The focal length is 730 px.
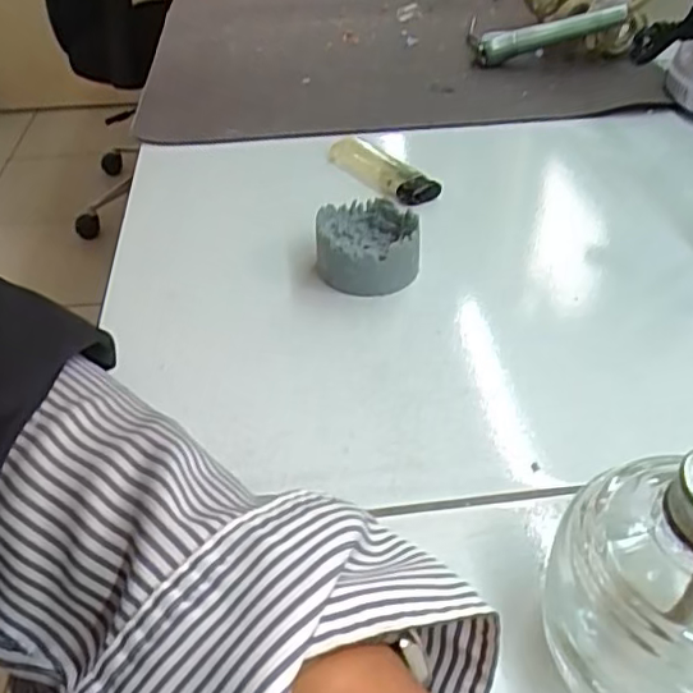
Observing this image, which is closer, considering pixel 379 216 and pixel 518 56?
pixel 379 216

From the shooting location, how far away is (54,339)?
231 mm

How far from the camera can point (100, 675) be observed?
152 millimetres

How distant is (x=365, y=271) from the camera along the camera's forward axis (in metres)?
0.331

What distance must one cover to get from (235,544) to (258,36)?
0.575 metres

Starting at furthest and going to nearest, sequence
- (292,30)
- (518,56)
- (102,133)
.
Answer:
(102,133)
(292,30)
(518,56)

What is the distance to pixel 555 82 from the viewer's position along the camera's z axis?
1.719 feet

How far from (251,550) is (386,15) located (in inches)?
23.54

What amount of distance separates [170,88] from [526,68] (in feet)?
0.948

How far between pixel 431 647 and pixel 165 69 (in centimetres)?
57.1

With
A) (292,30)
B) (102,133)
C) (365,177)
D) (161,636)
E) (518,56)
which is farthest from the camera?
(102,133)

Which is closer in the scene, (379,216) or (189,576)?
(189,576)

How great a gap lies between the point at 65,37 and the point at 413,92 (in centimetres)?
120.2

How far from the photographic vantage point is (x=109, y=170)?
6.330 feet

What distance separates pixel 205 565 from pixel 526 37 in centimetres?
46.9

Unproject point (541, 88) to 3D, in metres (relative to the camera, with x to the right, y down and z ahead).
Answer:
(0.139, -0.183, 0.517)

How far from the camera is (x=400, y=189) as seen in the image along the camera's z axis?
1.335ft

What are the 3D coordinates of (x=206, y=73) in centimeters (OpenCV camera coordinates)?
(-11.0, -21.5, 57.2)

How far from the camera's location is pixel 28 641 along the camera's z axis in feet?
0.581

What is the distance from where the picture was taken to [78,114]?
1.939 meters

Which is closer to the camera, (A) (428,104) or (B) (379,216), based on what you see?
(B) (379,216)

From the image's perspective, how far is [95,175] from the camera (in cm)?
198.6

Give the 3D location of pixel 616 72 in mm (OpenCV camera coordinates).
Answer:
(191, -193, 511)
